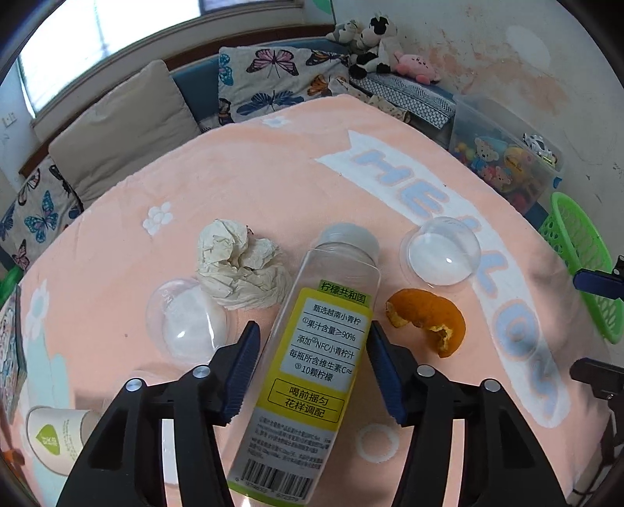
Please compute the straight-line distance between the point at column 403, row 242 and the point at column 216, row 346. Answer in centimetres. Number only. 16.2
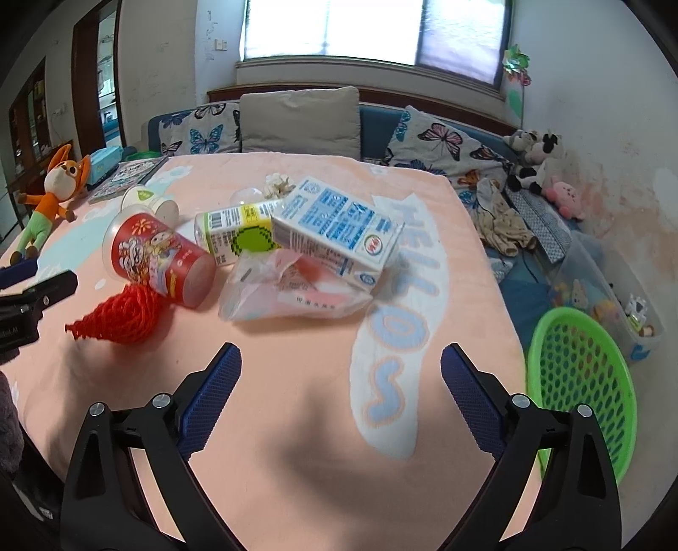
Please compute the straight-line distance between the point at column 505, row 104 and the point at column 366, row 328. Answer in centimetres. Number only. 206.9
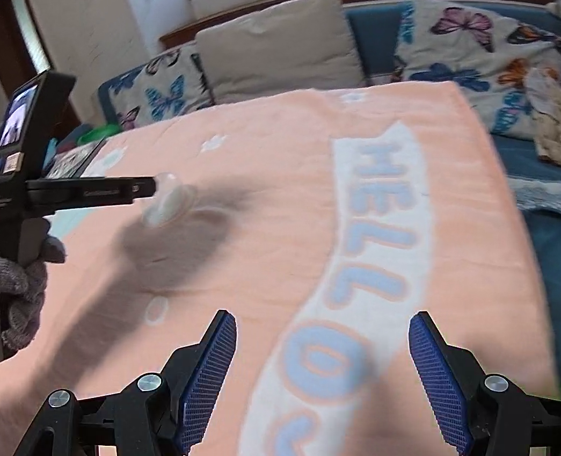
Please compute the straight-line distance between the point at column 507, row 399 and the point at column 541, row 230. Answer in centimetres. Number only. 64.7
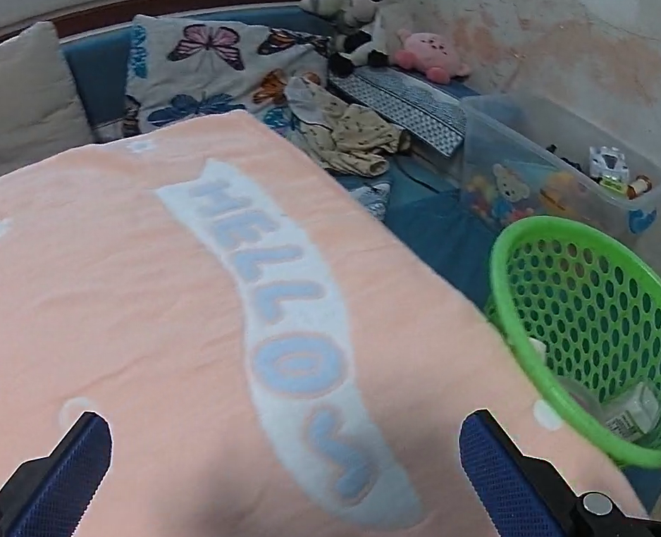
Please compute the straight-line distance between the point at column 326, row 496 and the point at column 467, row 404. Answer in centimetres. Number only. 10.7
